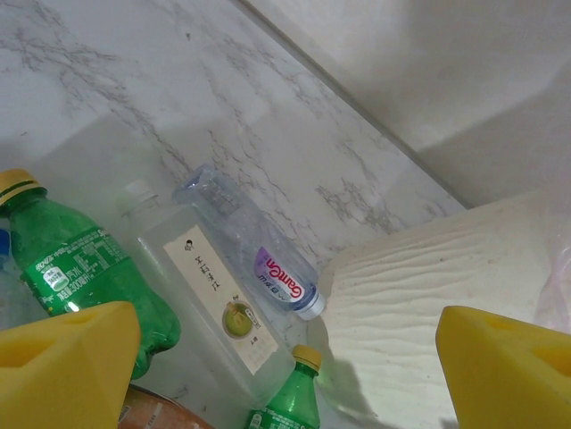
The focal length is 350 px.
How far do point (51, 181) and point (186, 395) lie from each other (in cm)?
20.6

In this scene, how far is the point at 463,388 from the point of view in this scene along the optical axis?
82 millimetres

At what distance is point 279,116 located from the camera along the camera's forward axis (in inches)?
17.27

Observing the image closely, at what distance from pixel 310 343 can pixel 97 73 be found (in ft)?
1.103

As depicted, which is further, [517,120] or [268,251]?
[517,120]

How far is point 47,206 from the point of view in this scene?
232 mm

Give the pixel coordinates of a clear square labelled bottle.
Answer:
[215,305]

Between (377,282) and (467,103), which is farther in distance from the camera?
(467,103)

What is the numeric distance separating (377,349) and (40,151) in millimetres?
318

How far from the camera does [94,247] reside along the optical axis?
0.225 m

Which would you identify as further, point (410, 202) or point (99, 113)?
point (410, 202)

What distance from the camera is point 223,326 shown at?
26.8 centimetres

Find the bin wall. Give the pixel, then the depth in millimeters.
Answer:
(428,296), 269 millimeters

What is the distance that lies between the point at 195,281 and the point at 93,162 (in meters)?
0.137

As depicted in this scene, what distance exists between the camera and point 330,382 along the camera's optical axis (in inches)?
13.86

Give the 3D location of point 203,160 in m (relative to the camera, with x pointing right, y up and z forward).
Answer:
(-0.083, 0.054, 0.359)

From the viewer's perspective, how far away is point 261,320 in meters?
0.291

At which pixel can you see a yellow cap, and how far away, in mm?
(308,357), 328 mm

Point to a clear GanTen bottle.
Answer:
(272, 263)

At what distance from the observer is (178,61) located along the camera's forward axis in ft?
1.210

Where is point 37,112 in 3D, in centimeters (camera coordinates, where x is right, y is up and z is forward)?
(-19.8, 8.1, 27.7)
